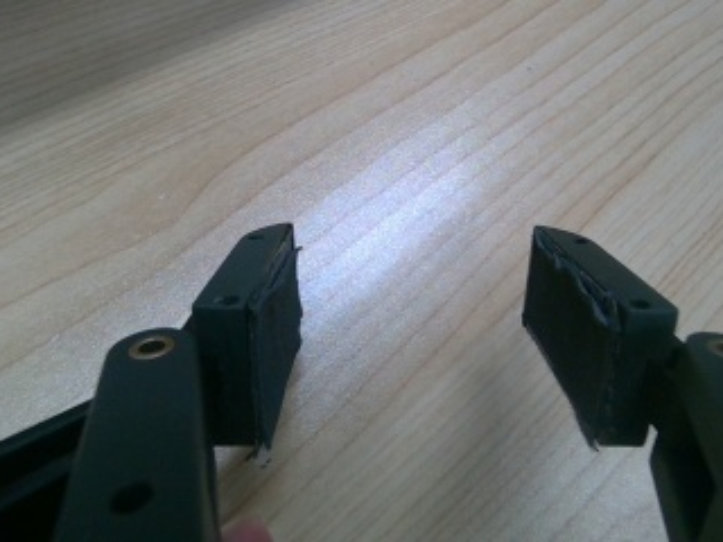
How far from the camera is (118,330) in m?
0.109

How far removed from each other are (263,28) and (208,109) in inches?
1.37

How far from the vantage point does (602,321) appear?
0.243 ft

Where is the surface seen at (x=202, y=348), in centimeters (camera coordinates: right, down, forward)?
(-2.4, 1.2, 7.4)

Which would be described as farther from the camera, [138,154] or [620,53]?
[620,53]

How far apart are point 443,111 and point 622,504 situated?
0.114 meters

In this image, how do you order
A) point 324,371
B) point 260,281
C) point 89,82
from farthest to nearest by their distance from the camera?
point 89,82 → point 324,371 → point 260,281

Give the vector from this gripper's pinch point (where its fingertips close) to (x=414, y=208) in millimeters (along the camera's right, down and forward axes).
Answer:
(5, -12, 25)

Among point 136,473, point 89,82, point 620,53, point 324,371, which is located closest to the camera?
point 136,473

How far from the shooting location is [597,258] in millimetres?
86

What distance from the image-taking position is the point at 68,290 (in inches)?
4.38

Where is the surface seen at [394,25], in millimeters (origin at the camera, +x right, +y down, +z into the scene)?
(11, -79, 158)

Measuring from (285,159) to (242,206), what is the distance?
0.018m

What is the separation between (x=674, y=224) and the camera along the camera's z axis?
0.471ft

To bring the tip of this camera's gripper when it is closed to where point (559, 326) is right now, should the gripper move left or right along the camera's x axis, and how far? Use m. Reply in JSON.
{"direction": "right", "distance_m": 0.027}

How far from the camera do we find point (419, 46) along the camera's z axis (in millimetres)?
156

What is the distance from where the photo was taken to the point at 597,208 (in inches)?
5.57

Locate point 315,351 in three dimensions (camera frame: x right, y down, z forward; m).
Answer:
(-0.011, 0.018, 0.114)

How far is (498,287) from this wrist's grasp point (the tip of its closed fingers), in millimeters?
34

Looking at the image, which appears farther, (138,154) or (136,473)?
(138,154)

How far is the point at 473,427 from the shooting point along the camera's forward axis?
0.366 feet

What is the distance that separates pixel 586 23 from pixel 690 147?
5.8 cm

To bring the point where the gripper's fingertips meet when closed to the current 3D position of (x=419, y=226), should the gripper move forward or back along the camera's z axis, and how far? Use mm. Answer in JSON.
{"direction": "forward", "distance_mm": 23}

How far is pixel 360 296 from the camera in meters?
0.120

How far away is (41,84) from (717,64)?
0.729ft

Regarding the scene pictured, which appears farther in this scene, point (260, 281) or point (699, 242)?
point (699, 242)
